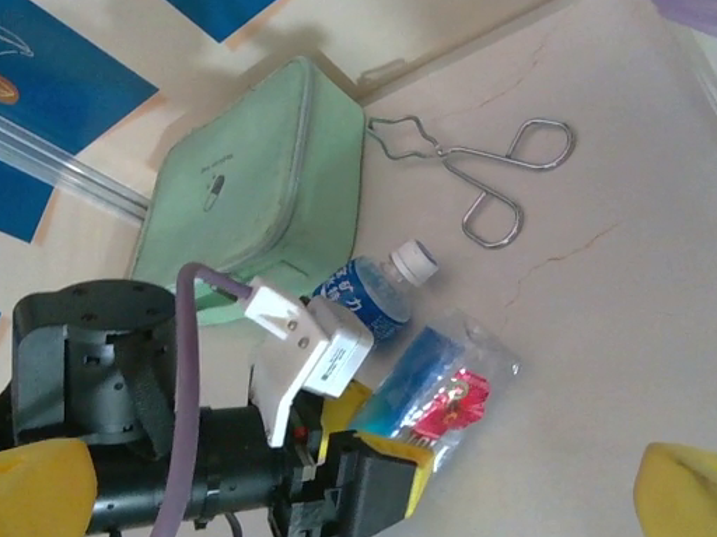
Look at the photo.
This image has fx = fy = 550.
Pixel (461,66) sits 0.505 m from the camera.
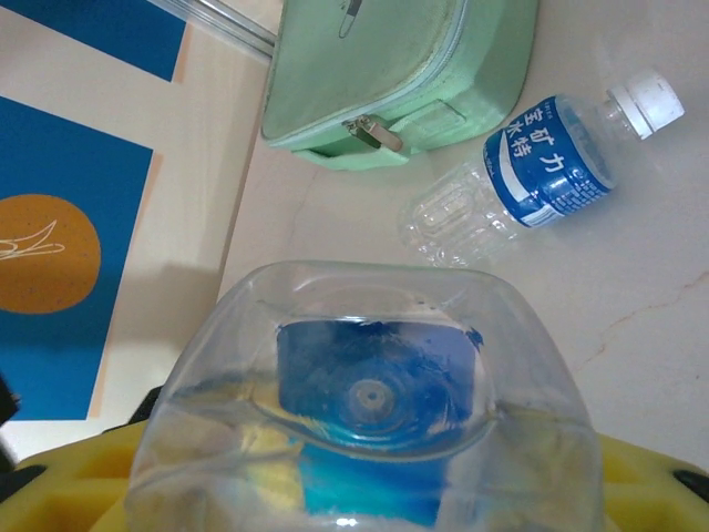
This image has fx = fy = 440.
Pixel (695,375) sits 0.205 m from the camera.
